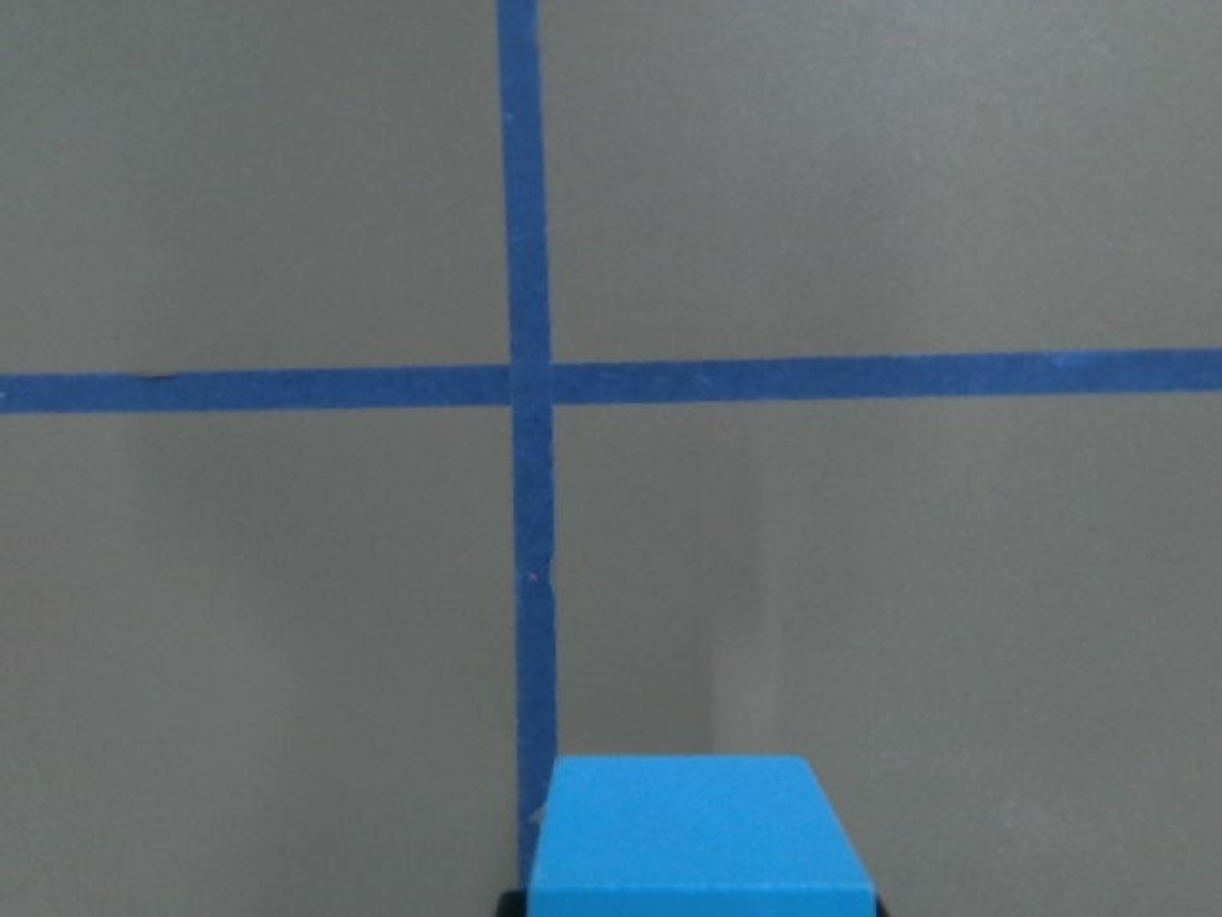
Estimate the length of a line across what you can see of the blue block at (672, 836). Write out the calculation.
Physical size: about 4.6 cm
Edges: (541, 836), (846, 836)
Size in the image = 846 - 541 = 305 px
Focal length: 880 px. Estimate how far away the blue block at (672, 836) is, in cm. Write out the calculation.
Depth = focal length * physical size / size in the image = 880 * 4.6 / 305 = 13.3 cm
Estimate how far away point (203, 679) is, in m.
0.223
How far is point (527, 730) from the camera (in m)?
0.217
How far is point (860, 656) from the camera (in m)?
0.210
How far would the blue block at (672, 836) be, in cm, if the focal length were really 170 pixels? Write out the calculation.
Depth = focal length * physical size / size in the image = 170 * 4.6 / 305 = 2.6 cm
